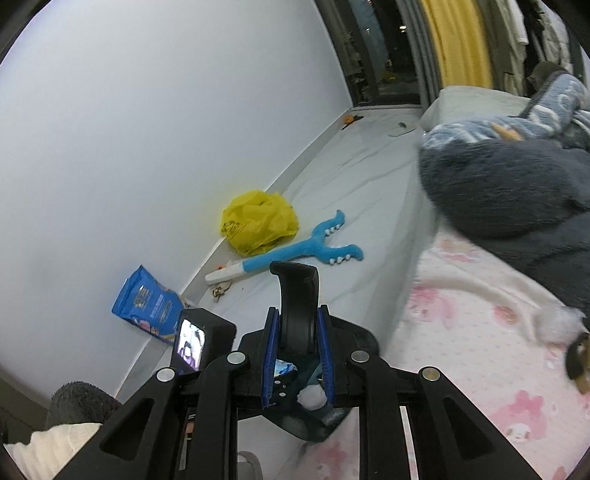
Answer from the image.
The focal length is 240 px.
Prompt: Checking: how far is the surface at (234, 231) from my camera right now? (Unit: centimetres)
Response: Relative to the camera, the surface at (234, 231) sits at a depth of 99.3 centimeters.

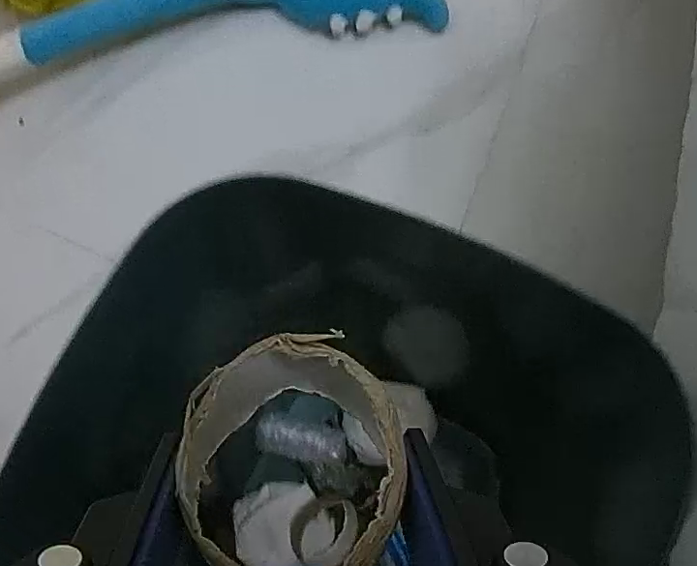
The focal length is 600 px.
Prompt: Checking: how far is the surface at (496, 135) from my camera right now? (Unit: centimetres)
Response: Relative to the camera, the surface at (496, 135) sits at a depth of 53.8 centimeters.

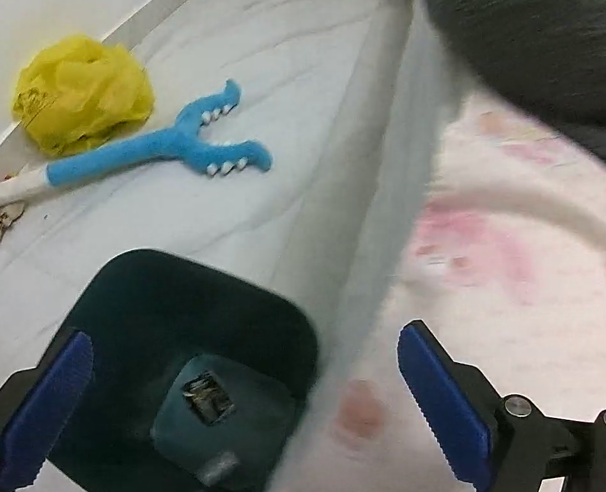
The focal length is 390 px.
Prompt: Checking: how far is the surface at (465, 316) from my camera right now? (Unit: centimetres)
Response: Relative to the camera, the surface at (465, 316) sits at a depth of 14.9 centimeters.

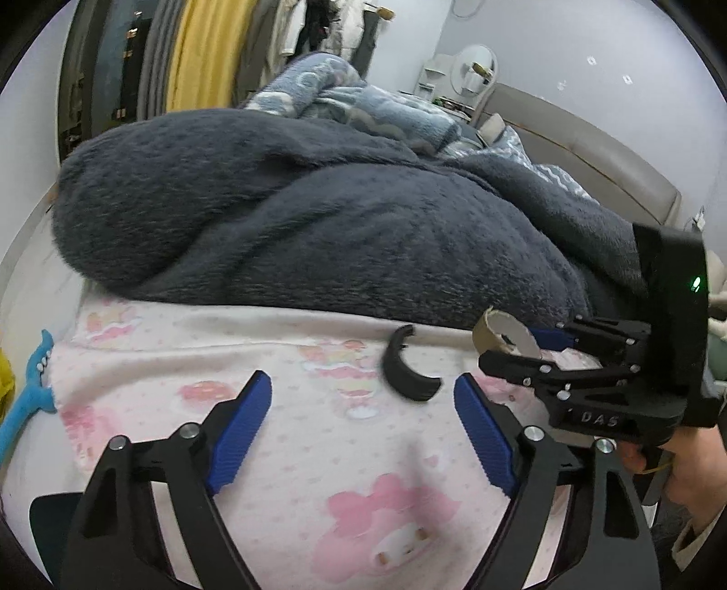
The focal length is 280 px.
Prompt: Checking: how far is the surface at (426, 512) from my camera right now? (Unit: centimetres)
Response: Relative to the camera, the surface at (426, 512) sits at a depth of 10.3 centimeters.

